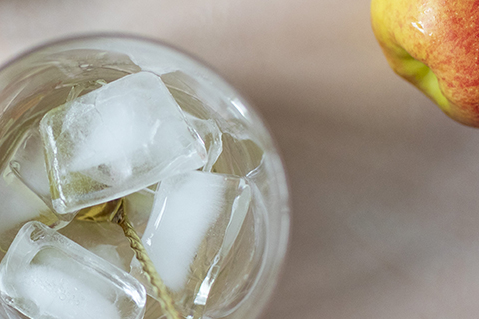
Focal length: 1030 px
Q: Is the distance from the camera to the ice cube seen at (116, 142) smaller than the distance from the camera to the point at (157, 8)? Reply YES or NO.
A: YES
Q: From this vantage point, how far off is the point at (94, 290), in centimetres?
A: It's 27.3 centimetres away.
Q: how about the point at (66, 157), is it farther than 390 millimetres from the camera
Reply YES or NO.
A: NO
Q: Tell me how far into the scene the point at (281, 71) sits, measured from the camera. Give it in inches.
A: Its depth is about 13.2 inches.
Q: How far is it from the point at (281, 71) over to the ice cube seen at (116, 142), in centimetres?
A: Around 8.6 centimetres, point to point.
